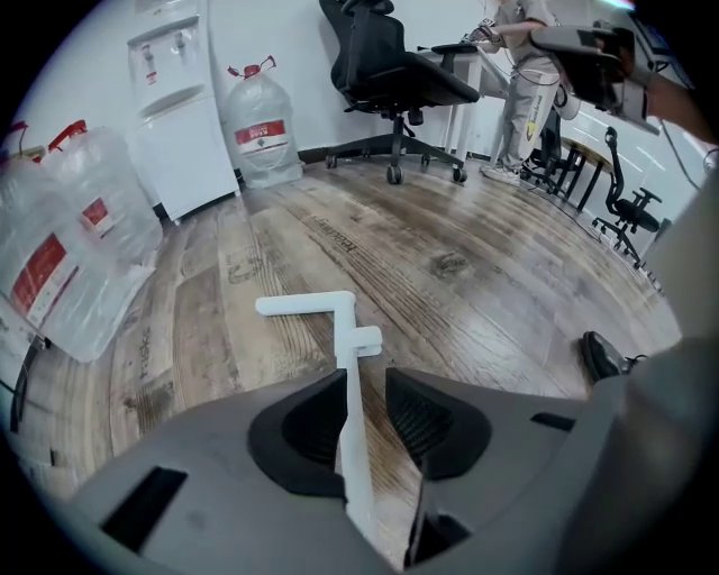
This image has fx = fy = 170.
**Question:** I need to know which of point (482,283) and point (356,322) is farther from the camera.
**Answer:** Point (482,283).

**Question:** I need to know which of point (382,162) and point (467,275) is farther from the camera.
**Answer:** Point (382,162).

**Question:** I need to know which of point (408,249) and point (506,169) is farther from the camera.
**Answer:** Point (506,169).

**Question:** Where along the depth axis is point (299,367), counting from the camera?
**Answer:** 16.0 centimeters.

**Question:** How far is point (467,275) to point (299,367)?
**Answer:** 27.5 centimeters.

